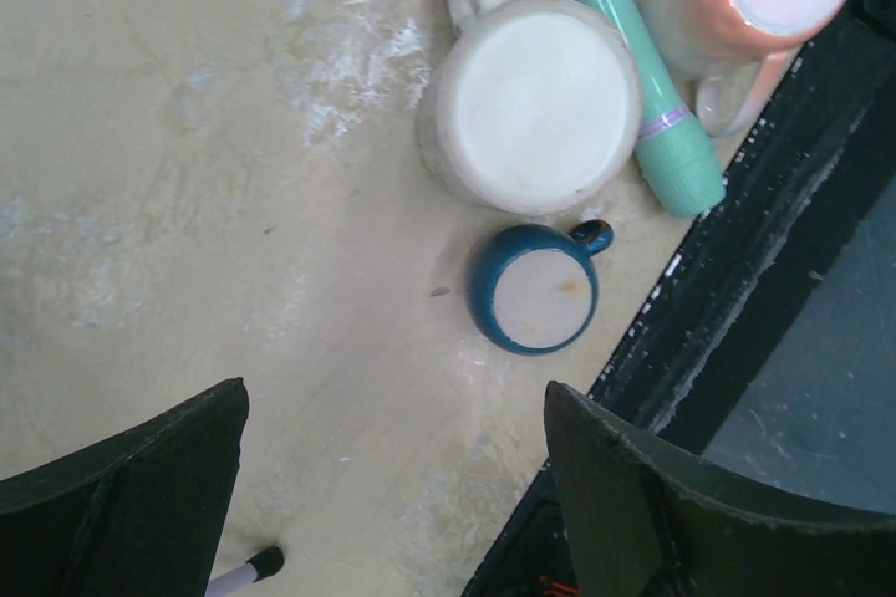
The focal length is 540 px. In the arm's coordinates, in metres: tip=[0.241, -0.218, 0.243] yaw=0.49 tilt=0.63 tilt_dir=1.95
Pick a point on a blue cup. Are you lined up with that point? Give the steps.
Blue cup: at (530, 274)
Where the gripper would land if lowered vertically: (381, 264)
Gap right in the image ≈ 0.087 m
Gap up in the image ≈ 0.004 m
Image right, in the arm's axes = (cos(yaw), sin(yaw)) = (cos(0.49), sin(0.49)) = (0.882, 0.471)
Image up, in the arm's axes = (-sin(yaw), cos(yaw)) = (-0.471, 0.882)
Move = gap right × image right + gap up × image up = 0.087 × (0.882, 0.471) + 0.004 × (-0.471, 0.882) = (0.075, 0.045) m
New position = tip + move = (0.241, -0.218) + (0.075, 0.045) = (0.316, -0.173) m
Length of the move = √(0.075² + 0.045²) = 0.087 m
Lined up (within 0.02 m)? 0.087 ≥ 0.02, so no
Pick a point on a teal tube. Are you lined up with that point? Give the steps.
Teal tube: at (673, 148)
Where the gripper would land if lowered vertically: (381, 264)
Gap right in the image ≈ 0.182 m
Gap up in the image ≈ 0.081 m
Image right, in the arm's axes = (cos(yaw), sin(yaw)) = (cos(0.49), sin(0.49)) = (0.882, 0.471)
Image up, in the arm's axes = (-sin(yaw), cos(yaw)) = (-0.471, 0.882)
Move = gap right × image right + gap up × image up = 0.182 × (0.882, 0.471) + 0.081 × (-0.471, 0.882) = (0.122, 0.157) m
New position = tip + move = (0.241, -0.218) + (0.122, 0.157) = (0.363, -0.061) m
Length of the move = √(0.122² + 0.157²) = 0.199 m
Lined up (within 0.02 m)? 0.199 ≥ 0.02, so no
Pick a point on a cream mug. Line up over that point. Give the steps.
Cream mug: at (713, 34)
Where the gripper would land if lowered vertically: (381, 264)
Gap right in the image ≈ 0.181 m
Gap up in the image ≈ 0.139 m
Image right, in the arm's axes = (cos(yaw), sin(yaw)) = (cos(0.49), sin(0.49)) = (0.882, 0.471)
Image up, in the arm's axes = (-sin(yaw), cos(yaw)) = (-0.471, 0.882)
Move = gap right × image right + gap up × image up = 0.181 × (0.882, 0.471) + 0.139 × (-0.471, 0.882) = (0.094, 0.208) m
New position = tip + move = (0.241, -0.218) + (0.094, 0.208) = (0.335, -0.010) m
Length of the move = √(0.094² + 0.208²) = 0.228 m
Lined up before the move (within 0.02 m)? 0.228 ≥ 0.02, so no
